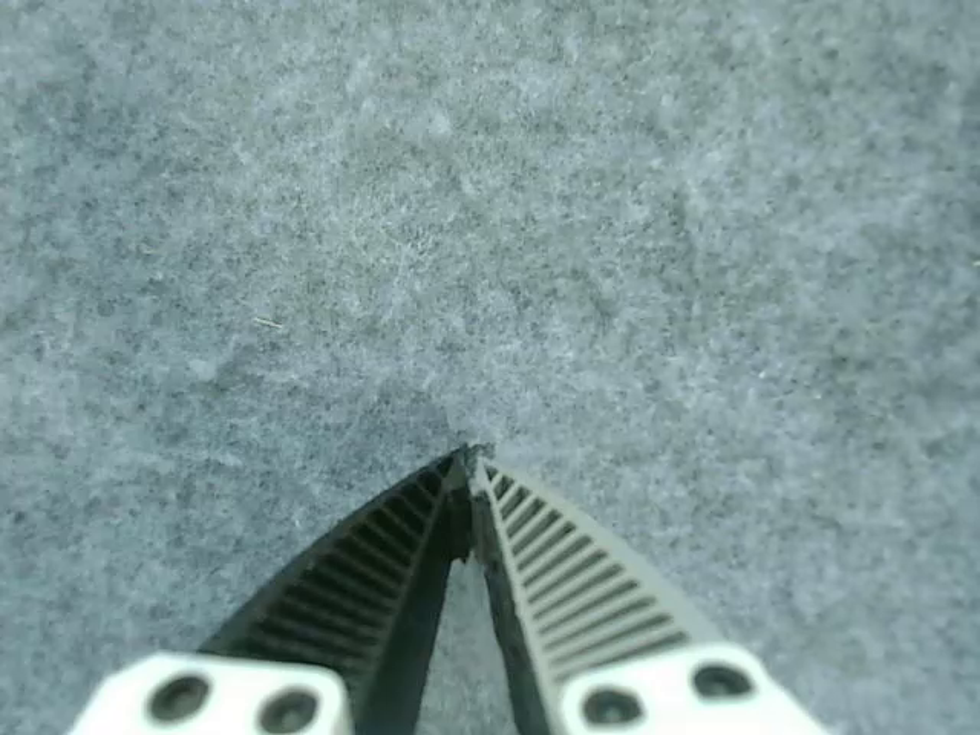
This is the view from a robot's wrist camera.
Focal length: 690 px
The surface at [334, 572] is 41 mm above the tabletop.
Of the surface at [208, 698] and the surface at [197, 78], the surface at [208, 698] is higher.
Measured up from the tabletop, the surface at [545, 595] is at 42 mm.
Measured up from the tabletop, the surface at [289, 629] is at 52 mm.
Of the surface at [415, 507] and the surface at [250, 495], the surface at [250, 495] is lower.
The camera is 135 mm above the tabletop.
